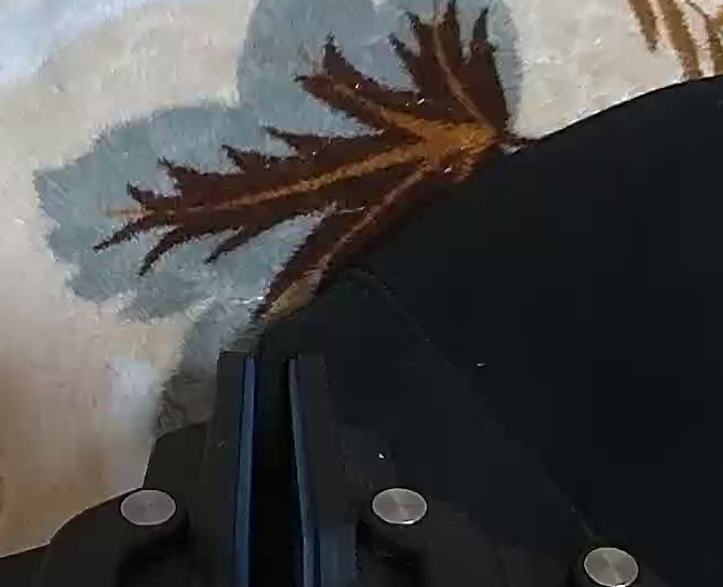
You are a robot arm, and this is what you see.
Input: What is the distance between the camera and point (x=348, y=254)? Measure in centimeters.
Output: 15.3
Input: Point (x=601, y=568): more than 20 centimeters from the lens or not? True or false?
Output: false
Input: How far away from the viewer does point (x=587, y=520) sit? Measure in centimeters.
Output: 12.5
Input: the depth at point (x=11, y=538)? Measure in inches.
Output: 4.7
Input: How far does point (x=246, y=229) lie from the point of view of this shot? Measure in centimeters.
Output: 15.4
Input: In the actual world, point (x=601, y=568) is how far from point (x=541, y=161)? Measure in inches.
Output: 4.4
